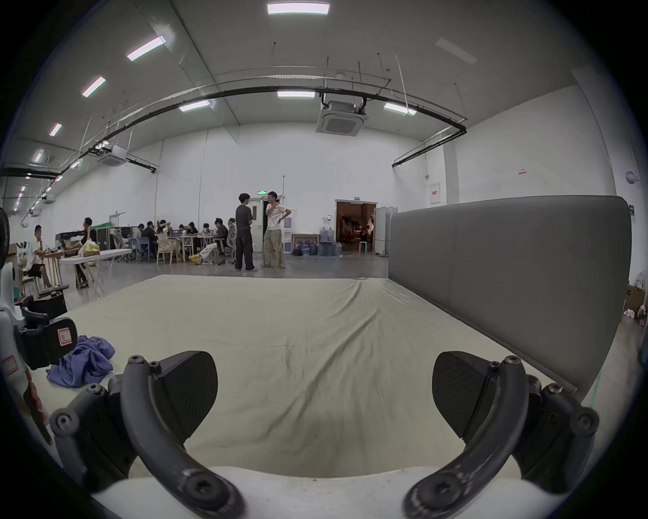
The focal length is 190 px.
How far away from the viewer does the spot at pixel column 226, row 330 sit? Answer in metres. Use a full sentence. The spot at pixel column 226, row 330 sits 0.609m from the camera.
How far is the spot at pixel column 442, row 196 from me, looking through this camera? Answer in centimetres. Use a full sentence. The camera sees the spot at pixel column 442, row 196 at a depth of 642.3cm.
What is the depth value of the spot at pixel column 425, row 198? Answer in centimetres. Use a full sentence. From where the picture was taken, the spot at pixel column 425, row 198 is about 743.4cm away.
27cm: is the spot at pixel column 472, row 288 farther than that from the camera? Yes.
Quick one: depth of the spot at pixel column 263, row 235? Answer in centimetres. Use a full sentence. Measured from the camera, the spot at pixel column 263, row 235 is 697.2cm away.
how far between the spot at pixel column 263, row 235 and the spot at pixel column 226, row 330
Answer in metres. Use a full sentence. The direct distance between the spot at pixel column 263, row 235 and the spot at pixel column 226, row 330 works out to 6.755m.
